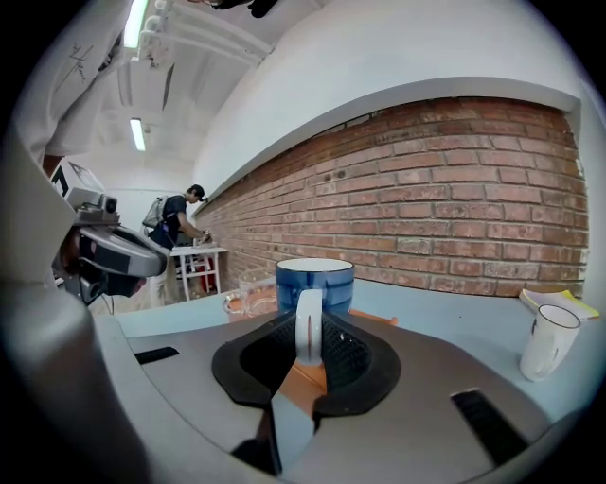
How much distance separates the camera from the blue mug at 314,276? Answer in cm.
Estimated at 11.6cm.
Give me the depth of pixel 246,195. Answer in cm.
I'd estimate 113.2cm.
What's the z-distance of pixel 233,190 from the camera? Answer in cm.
Somewhere near 134.0cm.
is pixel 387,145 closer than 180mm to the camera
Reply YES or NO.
NO
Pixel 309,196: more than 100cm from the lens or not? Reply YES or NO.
NO
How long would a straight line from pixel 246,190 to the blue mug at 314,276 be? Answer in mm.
Around 1244mm, point to point.
